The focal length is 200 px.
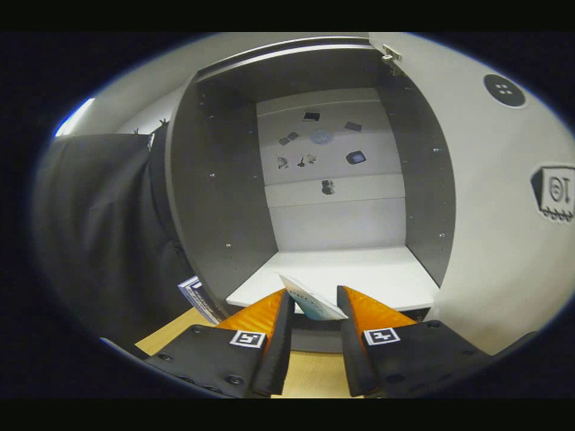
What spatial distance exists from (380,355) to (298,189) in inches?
21.03

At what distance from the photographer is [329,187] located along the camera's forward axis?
0.53m

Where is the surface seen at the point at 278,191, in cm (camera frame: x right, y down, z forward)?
(-2.9, -8.3, 58.2)

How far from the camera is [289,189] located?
571mm

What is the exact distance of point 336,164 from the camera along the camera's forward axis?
1.709 feet

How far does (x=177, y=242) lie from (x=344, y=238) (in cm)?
105.0

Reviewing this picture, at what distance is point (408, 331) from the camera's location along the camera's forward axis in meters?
0.06

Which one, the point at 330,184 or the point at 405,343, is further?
the point at 330,184

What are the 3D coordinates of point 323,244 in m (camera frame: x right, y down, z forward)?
(0.105, 0.100, 0.573)

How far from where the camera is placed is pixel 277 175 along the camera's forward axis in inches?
22.89

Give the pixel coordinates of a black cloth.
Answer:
(100, 239)

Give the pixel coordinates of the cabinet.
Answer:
(214, 198)

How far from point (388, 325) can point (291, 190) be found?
20.42 inches

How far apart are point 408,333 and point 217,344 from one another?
0.08 m

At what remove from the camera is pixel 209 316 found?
0.45 meters

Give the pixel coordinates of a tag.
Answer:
[555, 193]

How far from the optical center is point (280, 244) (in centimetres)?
61.8

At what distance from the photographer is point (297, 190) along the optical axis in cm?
56.3
